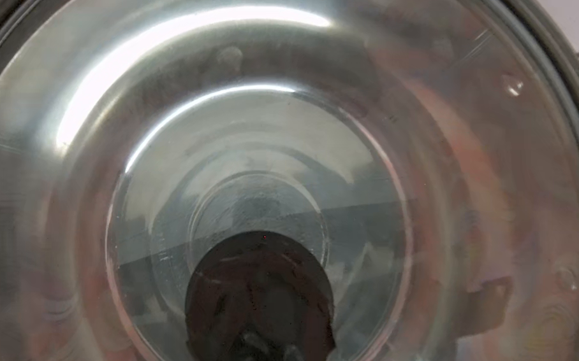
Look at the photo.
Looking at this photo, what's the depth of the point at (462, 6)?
16.7 cm
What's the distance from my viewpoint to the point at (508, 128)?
19.0 cm
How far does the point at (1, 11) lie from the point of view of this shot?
14.3 cm
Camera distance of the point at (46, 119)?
17.4 cm
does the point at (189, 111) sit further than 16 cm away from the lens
yes
